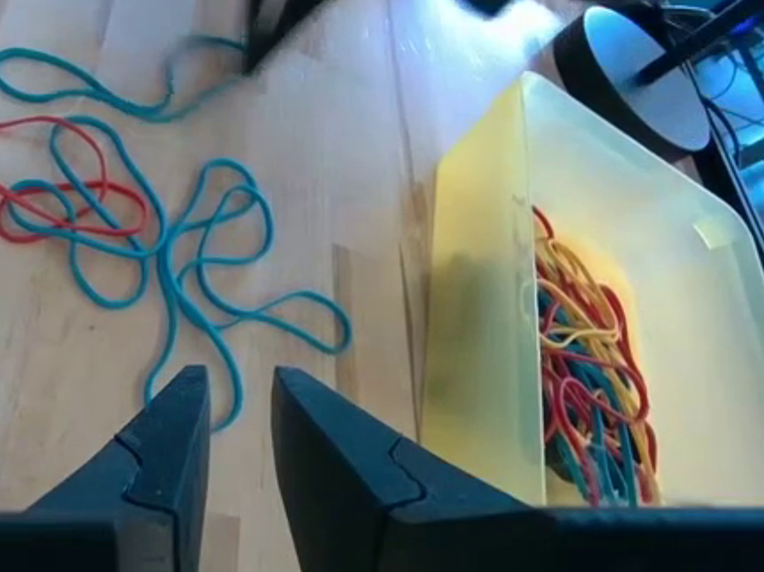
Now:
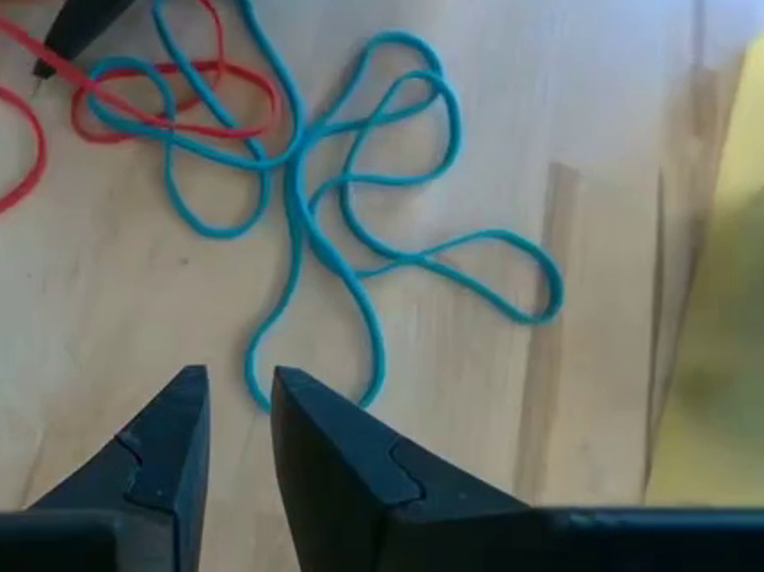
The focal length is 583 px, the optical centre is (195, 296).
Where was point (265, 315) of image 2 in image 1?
[155, 362]
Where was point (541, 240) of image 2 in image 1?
[333, 297]
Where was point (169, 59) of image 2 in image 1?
[66, 180]
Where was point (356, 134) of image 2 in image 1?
[204, 229]
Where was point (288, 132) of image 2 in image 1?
[157, 230]
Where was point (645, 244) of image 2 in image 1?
[398, 295]
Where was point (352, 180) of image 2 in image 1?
[205, 262]
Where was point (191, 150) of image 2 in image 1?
[89, 245]
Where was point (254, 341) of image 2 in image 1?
[149, 383]
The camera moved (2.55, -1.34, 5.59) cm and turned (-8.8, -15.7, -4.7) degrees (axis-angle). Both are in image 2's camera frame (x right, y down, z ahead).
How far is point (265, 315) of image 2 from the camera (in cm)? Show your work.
In image 1: (155, 362)
Lens distortion: small
With the camera's turn undone = (155, 362) rotated by (8.8, 15.7, 4.7) degrees = (315, 275)
Shift in x = 315 - 265 = 50 px
Pixels from centre = 315 - 195 = 120 px
Depth = (focal length * move right - pixels from centre * move ahead) / shift = (583 * 2.55 - 120 * 5.59) / 50 = (1486.65 - 670.8) / 50 = 815.85 / 50 = 16.3 cm
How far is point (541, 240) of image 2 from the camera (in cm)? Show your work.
In image 1: (333, 297)
Lens distortion: small
With the camera's turn undone = (333, 297) rotated by (8.8, 15.7, 4.7) degrees = (524, 221)
Shift in y = 221 - 240 = -19 px
Pixels from centre = 221 - 296 = -75 px
Depth = (focal length * move down - pixels from centre * move ahead) / shift = (583 * (-1.34) - (-75) * 5.59) / (-19) = (-781.22 - (-419.25)) / (-19) = -361.97 / (-19) = 19.1 cm
